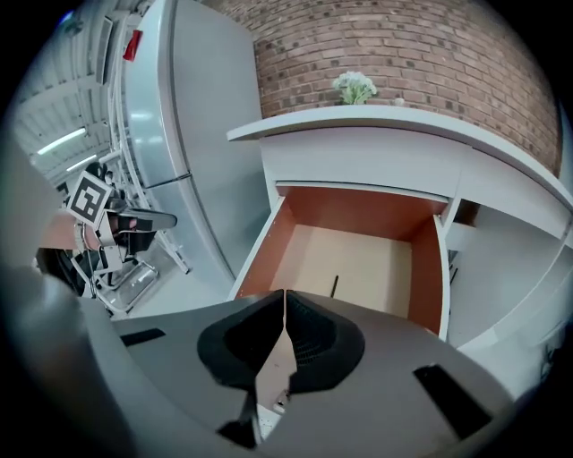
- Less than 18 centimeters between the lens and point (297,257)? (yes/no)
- no
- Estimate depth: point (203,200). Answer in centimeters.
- Somewhere near 43.2 centimeters.
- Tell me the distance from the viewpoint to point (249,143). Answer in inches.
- That's 23.2 inches.
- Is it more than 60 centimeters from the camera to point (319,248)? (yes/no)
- no
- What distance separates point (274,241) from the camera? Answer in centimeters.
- The camera is 26.1 centimeters from point (274,241).
